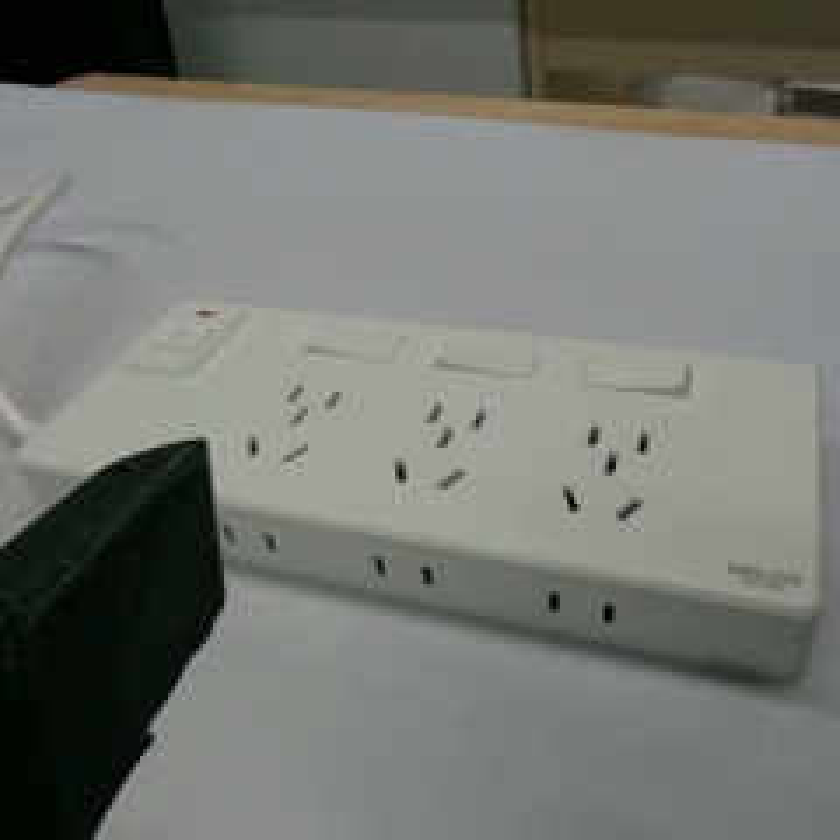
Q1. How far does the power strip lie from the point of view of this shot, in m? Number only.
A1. 0.184

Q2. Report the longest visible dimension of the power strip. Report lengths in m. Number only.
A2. 0.210

